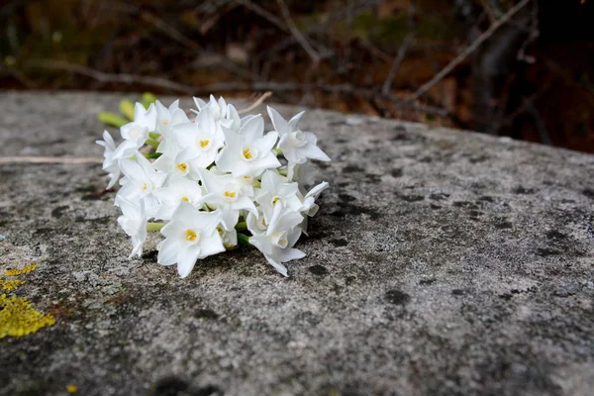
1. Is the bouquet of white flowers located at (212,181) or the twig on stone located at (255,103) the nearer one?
bouquet of white flowers
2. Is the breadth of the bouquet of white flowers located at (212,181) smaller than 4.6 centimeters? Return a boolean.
false
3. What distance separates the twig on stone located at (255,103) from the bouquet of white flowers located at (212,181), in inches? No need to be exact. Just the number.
4
